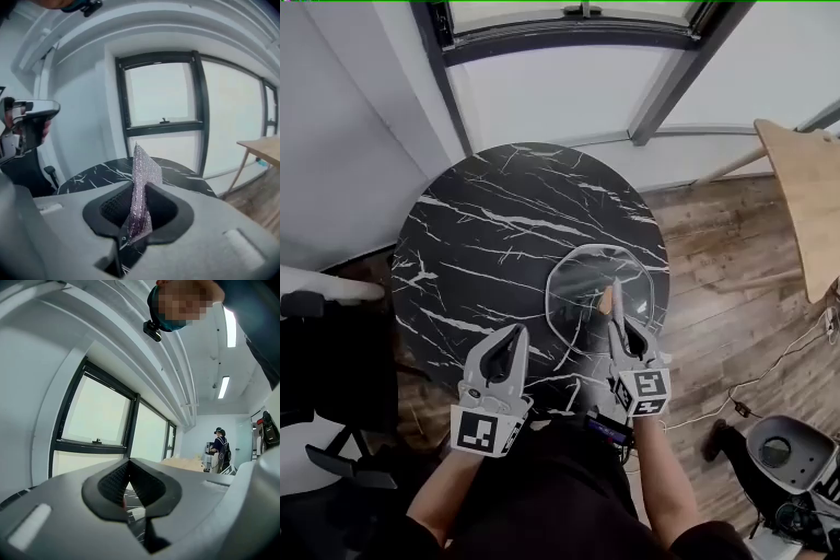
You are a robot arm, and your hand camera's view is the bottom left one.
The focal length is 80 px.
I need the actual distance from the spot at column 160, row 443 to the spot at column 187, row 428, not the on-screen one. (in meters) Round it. 2.21 meters.
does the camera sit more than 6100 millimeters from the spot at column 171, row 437 No.
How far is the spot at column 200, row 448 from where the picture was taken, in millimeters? 3209 millimeters.
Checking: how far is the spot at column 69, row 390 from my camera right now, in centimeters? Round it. 53 centimeters.
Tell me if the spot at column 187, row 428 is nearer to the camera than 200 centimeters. No.
